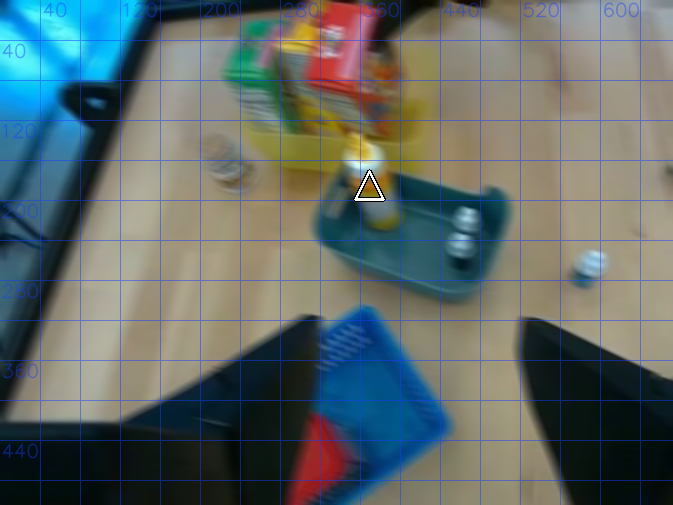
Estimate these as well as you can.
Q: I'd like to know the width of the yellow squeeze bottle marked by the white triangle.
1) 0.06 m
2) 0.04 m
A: 2)
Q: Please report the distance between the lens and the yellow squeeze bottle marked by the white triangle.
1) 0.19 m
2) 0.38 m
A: 2)
